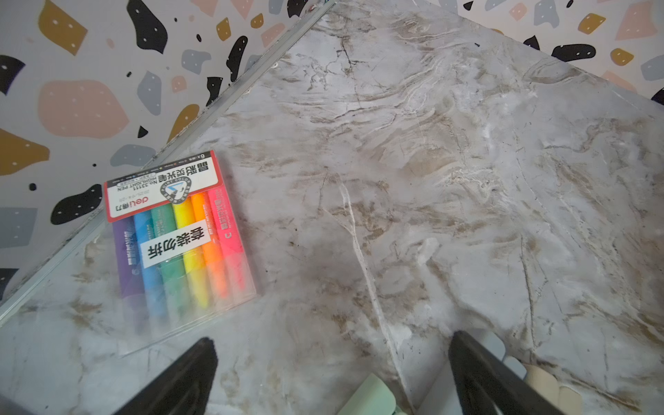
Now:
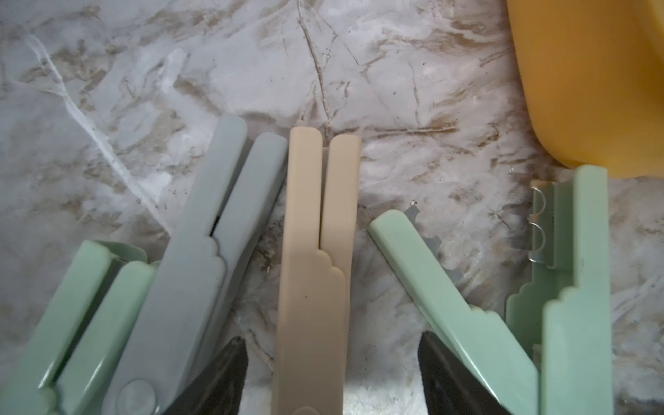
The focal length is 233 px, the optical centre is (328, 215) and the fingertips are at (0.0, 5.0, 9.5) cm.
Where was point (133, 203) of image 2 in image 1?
[381, 341]
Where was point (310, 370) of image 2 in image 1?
out of view
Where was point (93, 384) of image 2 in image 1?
out of view
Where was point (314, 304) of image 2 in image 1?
out of view
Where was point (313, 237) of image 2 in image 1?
out of view
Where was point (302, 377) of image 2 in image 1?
out of view
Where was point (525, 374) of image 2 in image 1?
out of view
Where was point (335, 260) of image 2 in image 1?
out of view
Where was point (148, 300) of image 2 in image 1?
out of view
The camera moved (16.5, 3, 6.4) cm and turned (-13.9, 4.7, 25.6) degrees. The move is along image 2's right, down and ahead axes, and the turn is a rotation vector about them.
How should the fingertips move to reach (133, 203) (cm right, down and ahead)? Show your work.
Same point in image 1: (381, 341)
Lens distortion: small
Corrected for the turn = (381, 341) rotated by (13.9, -4.7, -25.6) degrees = (391, 248)
Shift in x = 391 - 133 = 258 px
Pixels from centre = 391 - 328 = 63 px
Depth = (focal length * move right - pixels from centre * move ahead) / shift = (233 * 16.5 - 63 * 6.4) / 258 = (3844.5 - 403.2) / 258 = 3441.3 / 258 = 13.3 cm
Right of the camera = (x - centre x) * depth / focal length = (133 - 328) * 13.3 / 233 = -11.1 cm
Down from the camera = (y - centre y) * depth / focal length = (203 - 215) * 13.3 / 233 = -0.7 cm
From the fingertips = (right, down, depth) - fingertips = (-11.1, -0.7, 13.3) - (0.0, 5.0, 9.5) = (-11.1, -5.7, 3.8) cm
Between the fingers? no
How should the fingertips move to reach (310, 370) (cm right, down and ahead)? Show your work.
Same point in image 1: out of view, so can't triangulate
Estimated depth ≈ 9.6 cm
Right of the camera ≈ -0.7 cm
Down from the camera ≈ 6.0 cm
From the fingertips = (right, down, depth) - fingertips = (-0.7, 6.0, 9.6) - (0.0, 5.0, 9.5) = (-0.7, 1.0, 0.1) cm
Between the fingers? yes
